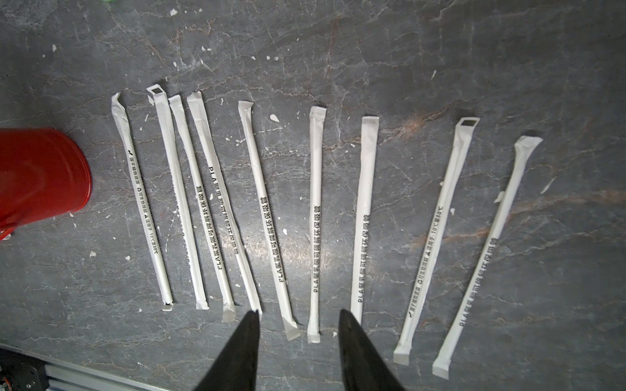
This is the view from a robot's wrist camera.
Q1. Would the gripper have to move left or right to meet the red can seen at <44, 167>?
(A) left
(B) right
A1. (A)

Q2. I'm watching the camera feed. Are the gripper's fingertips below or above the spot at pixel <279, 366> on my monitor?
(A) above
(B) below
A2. (A)

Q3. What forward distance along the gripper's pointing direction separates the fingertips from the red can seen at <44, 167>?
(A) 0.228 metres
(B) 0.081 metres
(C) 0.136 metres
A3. (C)

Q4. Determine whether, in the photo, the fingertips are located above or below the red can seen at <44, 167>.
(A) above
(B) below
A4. (B)

